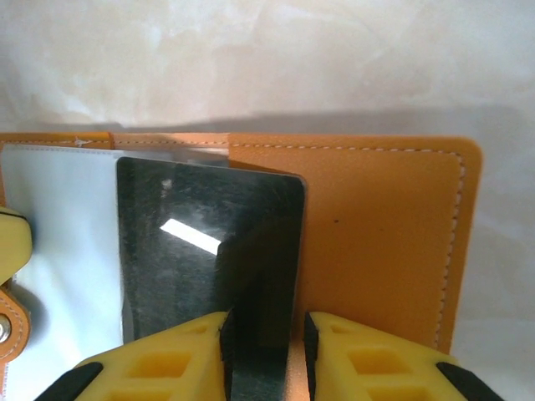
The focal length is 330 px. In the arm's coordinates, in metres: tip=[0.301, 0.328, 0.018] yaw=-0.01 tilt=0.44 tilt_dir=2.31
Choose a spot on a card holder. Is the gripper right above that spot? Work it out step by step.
Card holder: at (376, 233)
Where the gripper would land: (270, 327)
Error right in the image ≈ 0.028 m
Error up in the image ≈ 0.029 m
Image right, in the arm's axes = (cos(yaw), sin(yaw)) = (cos(-0.01), sin(-0.01)) = (1.000, -0.010)
Image up, in the arm's axes = (-sin(yaw), cos(yaw)) = (0.010, 1.000)
Move = error right * image right + error up * image up = 0.028 * (1.000, -0.010) + 0.029 * (0.010, 1.000) = (0.028, 0.029) m
Target = tip + move = (0.301, 0.328) + (0.028, 0.029) = (0.329, 0.357) m
Length of the move = sqrt(0.028^2 + 0.029^2) = 0.040 m
Lined up (within 0.02 m)? 0.040 >= 0.02, so no
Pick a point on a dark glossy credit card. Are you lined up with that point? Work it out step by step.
Dark glossy credit card: at (210, 242)
Where the gripper would land: (270, 327)
Error right in the image ≈ -0.017 m
Error up in the image ≈ 0.024 m
Image right, in the arm's axes = (cos(yaw), sin(yaw)) = (cos(-0.01), sin(-0.01)) = (1.000, -0.010)
Image up, in the arm's axes = (-sin(yaw), cos(yaw)) = (0.010, 1.000)
Move = error right * image right + error up * image up = -0.017 * (1.000, -0.010) + 0.024 * (0.010, 1.000) = (-0.017, 0.024) m
Target = tip + move = (0.301, 0.328) + (-0.017, 0.024) = (0.284, 0.352) m
Length of the move = sqrt((-0.017)^2 + 0.024^2) = 0.029 m
Lined up (within 0.02 m)? 0.029 >= 0.02, so no
